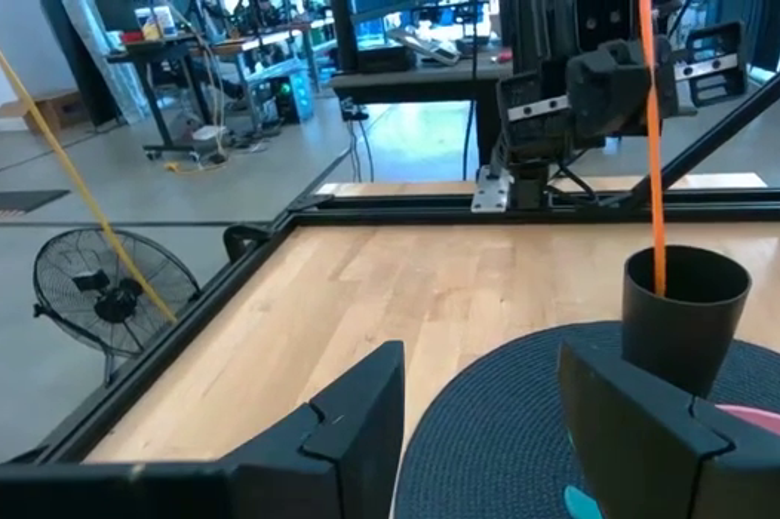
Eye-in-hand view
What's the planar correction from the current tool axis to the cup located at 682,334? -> You'd move 0.145 meters right and 0.084 meters down.
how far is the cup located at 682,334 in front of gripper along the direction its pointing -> The cup located at 682,334: 0.173 meters.
